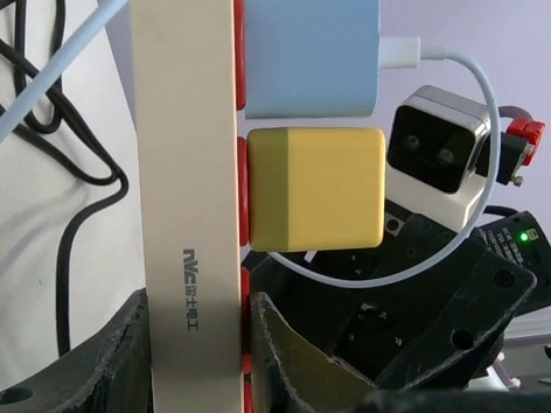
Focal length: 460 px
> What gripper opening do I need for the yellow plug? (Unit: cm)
4.1 centimetres.
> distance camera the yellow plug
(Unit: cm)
13.8 centimetres.
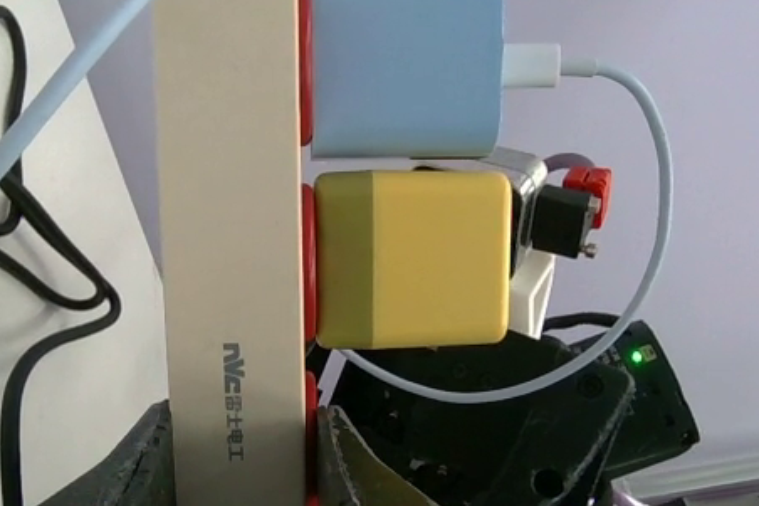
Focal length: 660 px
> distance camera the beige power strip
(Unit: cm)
12.4 centimetres.
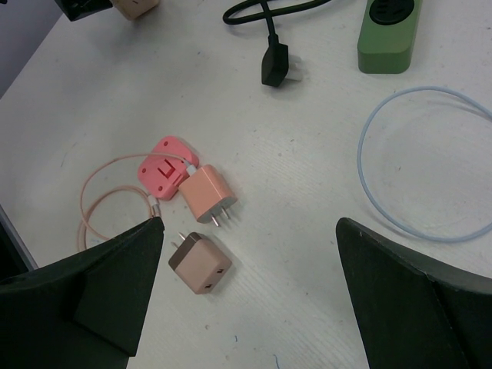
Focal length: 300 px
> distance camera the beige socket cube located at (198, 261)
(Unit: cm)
27.4 centimetres.
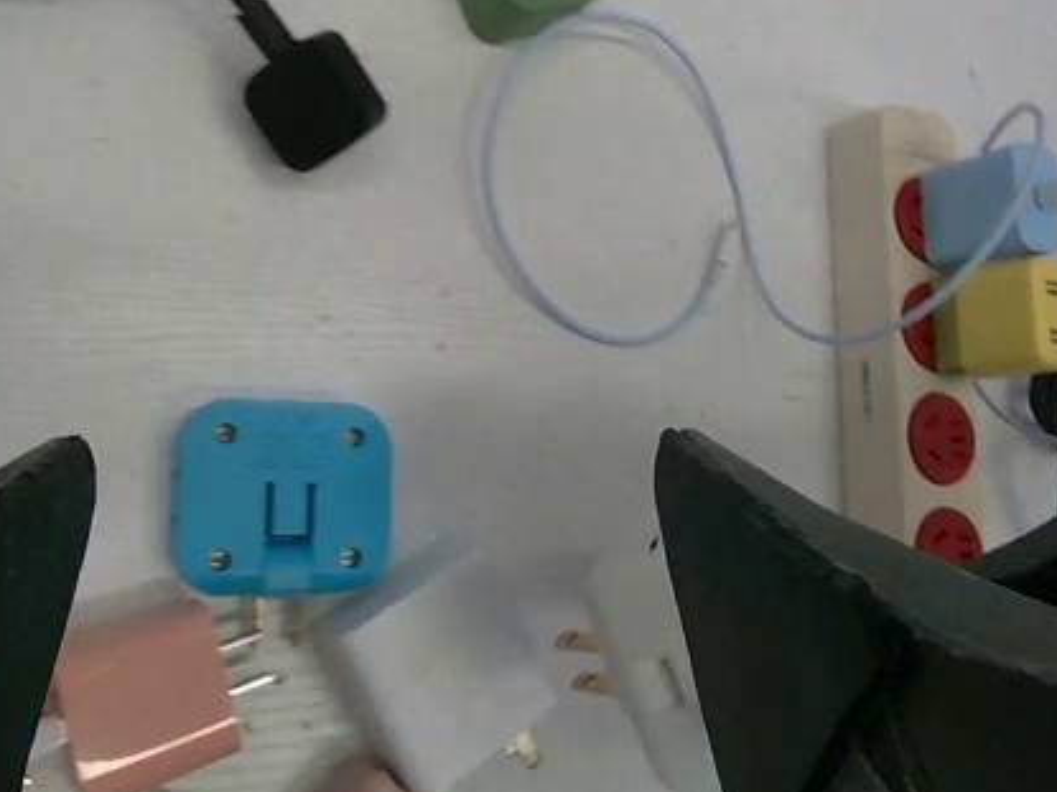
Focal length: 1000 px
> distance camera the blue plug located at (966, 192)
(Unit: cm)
38.8 centimetres.
